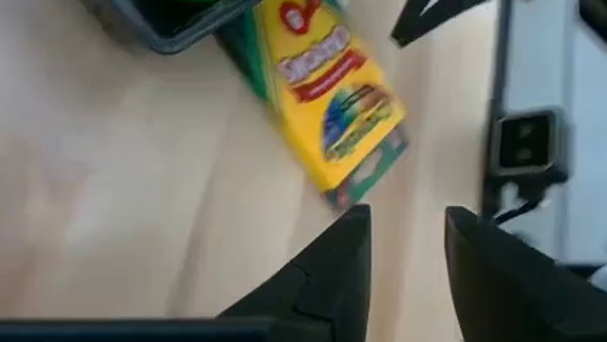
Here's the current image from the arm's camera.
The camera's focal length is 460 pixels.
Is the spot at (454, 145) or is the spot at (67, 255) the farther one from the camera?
spot at (454, 145)
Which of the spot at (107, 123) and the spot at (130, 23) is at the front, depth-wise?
spot at (130, 23)
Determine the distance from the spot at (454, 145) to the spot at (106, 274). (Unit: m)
0.216
